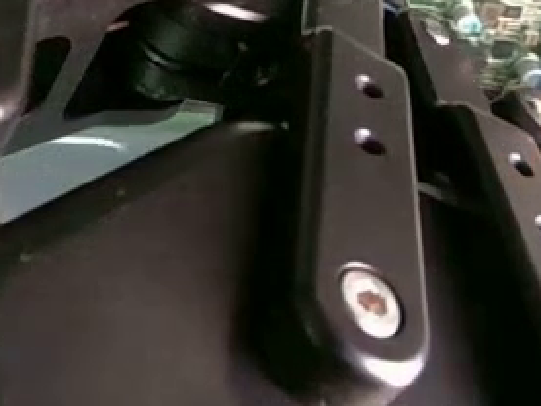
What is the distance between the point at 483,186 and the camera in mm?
99

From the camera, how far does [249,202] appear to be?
0.280 feet

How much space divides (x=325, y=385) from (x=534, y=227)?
0.129 feet

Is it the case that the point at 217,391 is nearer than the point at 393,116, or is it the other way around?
the point at 217,391

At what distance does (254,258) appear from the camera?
3.13 inches

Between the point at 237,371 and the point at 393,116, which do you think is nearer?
the point at 237,371

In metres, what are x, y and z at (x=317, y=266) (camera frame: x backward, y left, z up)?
(-0.071, -0.004, -0.006)

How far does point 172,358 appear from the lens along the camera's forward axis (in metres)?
0.066

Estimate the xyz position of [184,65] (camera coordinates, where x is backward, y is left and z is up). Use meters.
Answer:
(-0.114, 0.013, 0.020)

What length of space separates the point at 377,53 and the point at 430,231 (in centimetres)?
3.0

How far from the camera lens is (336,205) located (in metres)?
0.079

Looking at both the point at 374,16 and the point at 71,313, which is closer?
the point at 71,313

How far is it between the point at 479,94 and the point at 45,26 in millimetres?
69

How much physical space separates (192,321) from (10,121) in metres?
0.026

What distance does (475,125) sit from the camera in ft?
0.355

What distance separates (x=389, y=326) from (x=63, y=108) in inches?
2.19

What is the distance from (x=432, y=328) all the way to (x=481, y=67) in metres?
0.174

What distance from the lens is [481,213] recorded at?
0.097 meters

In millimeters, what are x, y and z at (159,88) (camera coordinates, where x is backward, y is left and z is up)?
(-113, 16, 17)

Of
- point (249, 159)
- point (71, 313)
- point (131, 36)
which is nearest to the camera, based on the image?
point (71, 313)

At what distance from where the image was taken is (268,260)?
0.259 feet

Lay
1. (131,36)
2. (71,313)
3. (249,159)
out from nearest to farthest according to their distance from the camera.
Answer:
1. (71,313)
2. (249,159)
3. (131,36)

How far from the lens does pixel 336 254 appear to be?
0.241 ft
